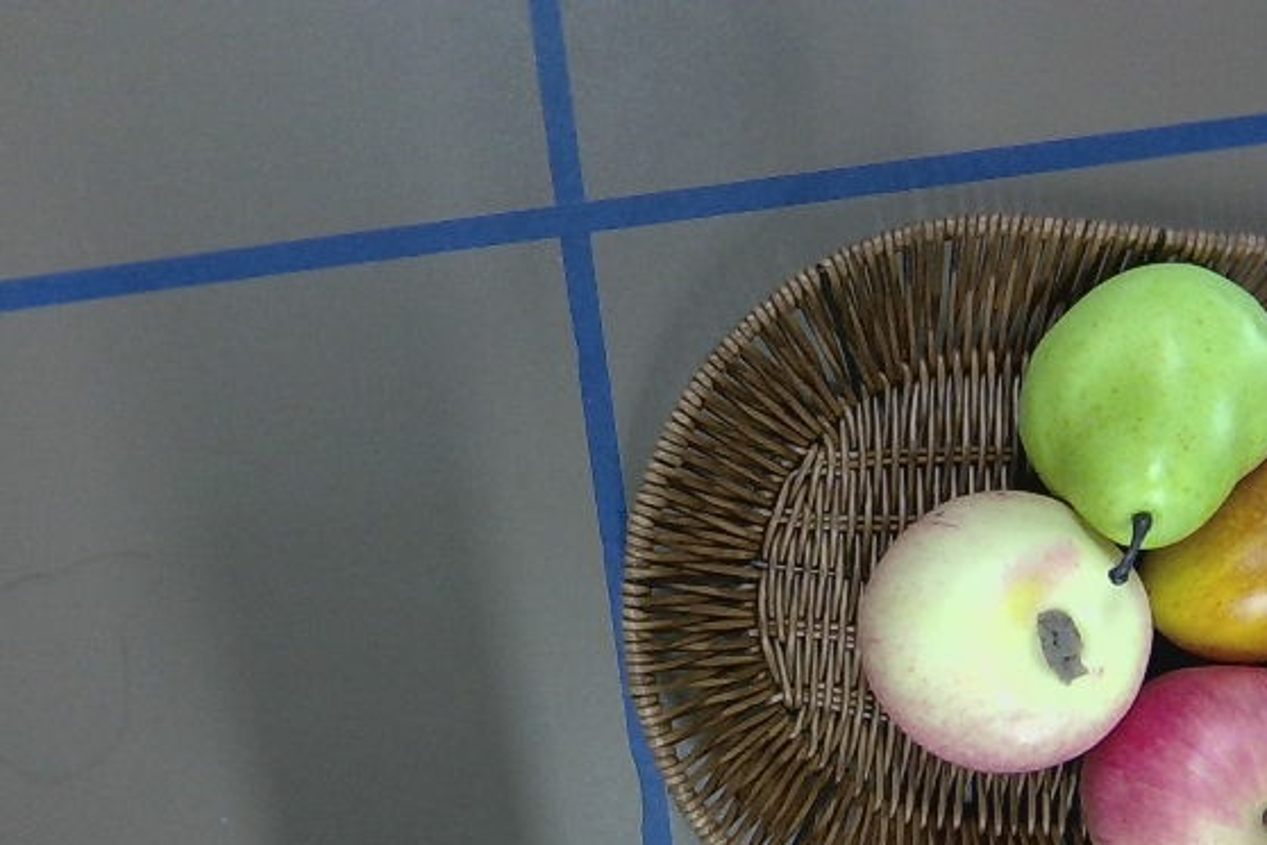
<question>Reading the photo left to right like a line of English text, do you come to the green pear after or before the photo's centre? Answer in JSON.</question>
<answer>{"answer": "after"}</answer>
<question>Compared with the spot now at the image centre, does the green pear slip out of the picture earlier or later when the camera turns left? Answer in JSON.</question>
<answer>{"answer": "earlier"}</answer>
